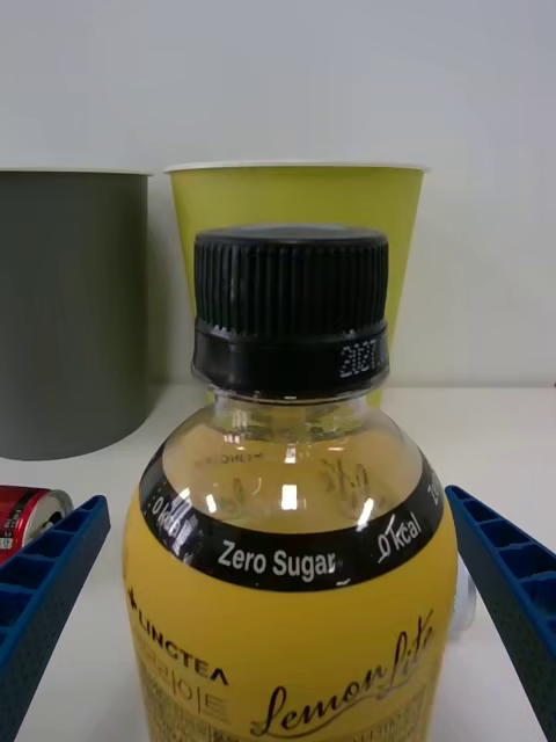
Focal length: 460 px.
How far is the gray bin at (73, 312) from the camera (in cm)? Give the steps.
True size ≈ 22.9 cm
Opposite edges: (77, 172), (77, 455)
Size in the image = 455 - 172 = 283 px
Depth = focal length * true size / size in the image = 460 * 22.9 / 283 = 37.2 cm
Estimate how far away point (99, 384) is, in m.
0.38
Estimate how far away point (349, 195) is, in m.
0.28
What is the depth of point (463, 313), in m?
0.50
